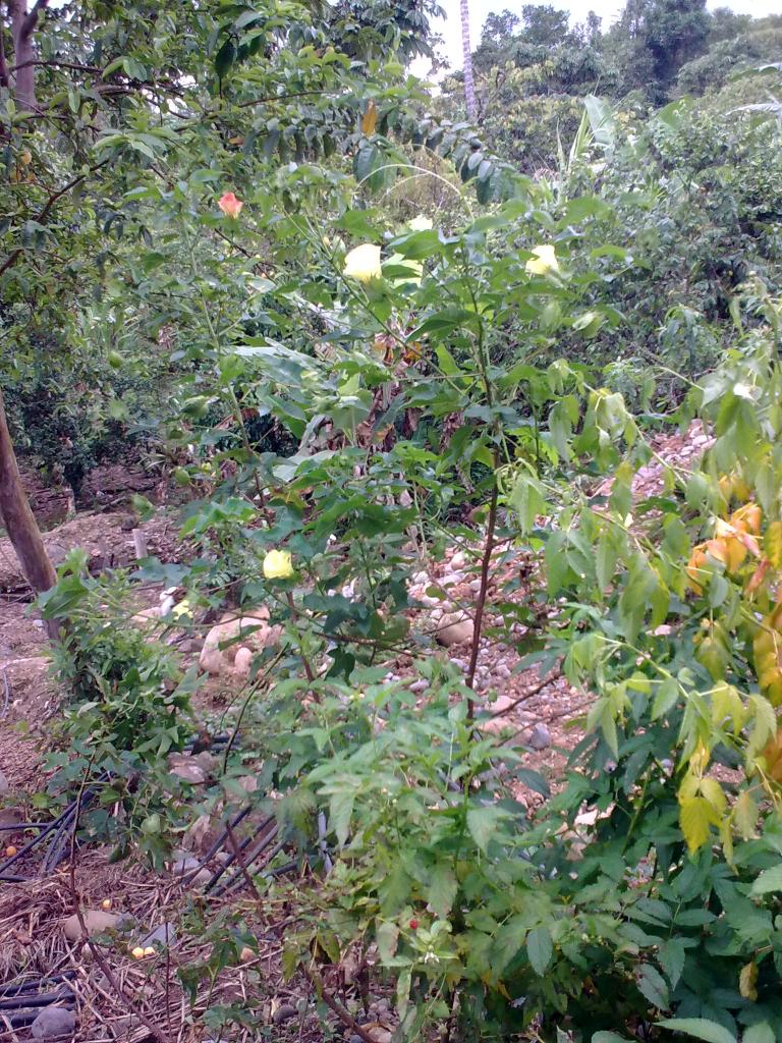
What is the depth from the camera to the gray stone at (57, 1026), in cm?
177.3
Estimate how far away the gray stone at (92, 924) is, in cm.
215.6
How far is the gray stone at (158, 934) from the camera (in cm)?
204.0
